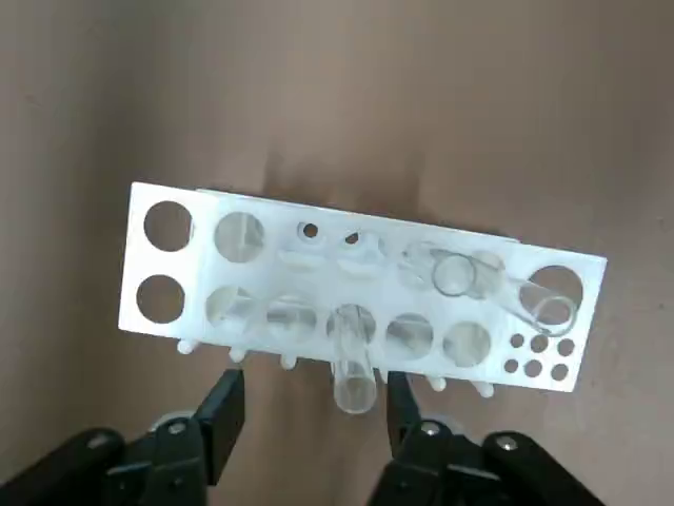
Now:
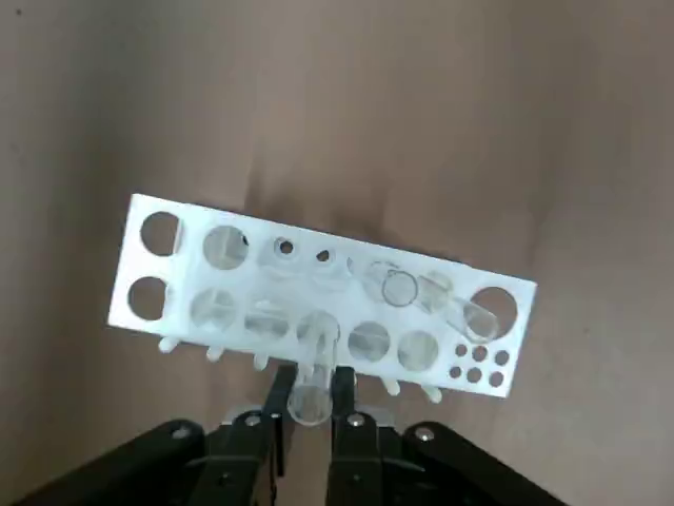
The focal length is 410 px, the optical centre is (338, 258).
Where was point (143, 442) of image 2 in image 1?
on the gripper
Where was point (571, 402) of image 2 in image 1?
[643, 396]
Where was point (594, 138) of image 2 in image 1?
out of view
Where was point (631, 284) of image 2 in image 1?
out of view
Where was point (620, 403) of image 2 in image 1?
out of view
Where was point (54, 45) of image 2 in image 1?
out of view
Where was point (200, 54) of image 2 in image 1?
out of view
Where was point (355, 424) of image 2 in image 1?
on the gripper
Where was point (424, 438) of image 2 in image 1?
on the gripper
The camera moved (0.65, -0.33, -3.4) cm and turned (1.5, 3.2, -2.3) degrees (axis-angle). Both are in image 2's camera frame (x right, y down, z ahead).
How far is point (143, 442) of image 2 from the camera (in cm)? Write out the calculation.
Same point in image 1: it moves with the camera, so can't triangulate
Depth by eye ≈ 10.1 cm
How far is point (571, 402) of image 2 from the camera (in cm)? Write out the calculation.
Same point in image 1: (643, 396)
Lens distortion: small
Without the rotation = (643, 396) rotated by (-1.5, -3.2, 2.3) degrees = (606, 414)
Disparity in x = 606 - 571 = 35 px
Pixels from centre = 606 - 338 = 268 px
Depth = (focal length × move right - pixels from centre × move ahead) / disparity = (410 × 0.65 - 268 × (-3.4)) / 35 = (266.5 - (-911.2)) / 35 = 1177.7 / 35 = 33.6 cm
